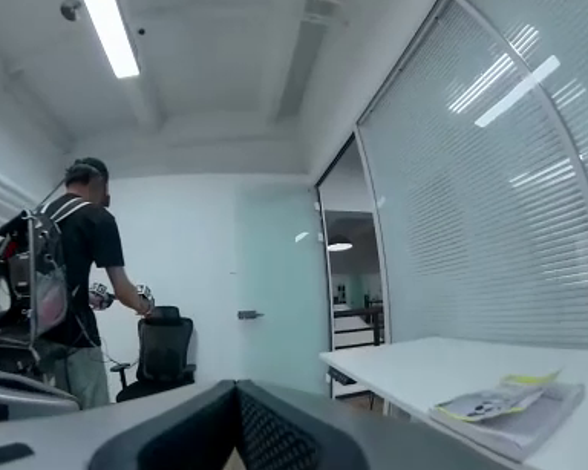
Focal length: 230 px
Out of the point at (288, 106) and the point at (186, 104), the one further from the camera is the point at (288, 106).
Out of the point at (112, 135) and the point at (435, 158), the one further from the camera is the point at (112, 135).
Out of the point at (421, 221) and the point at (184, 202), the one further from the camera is the point at (184, 202).
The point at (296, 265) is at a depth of 2.1 m.
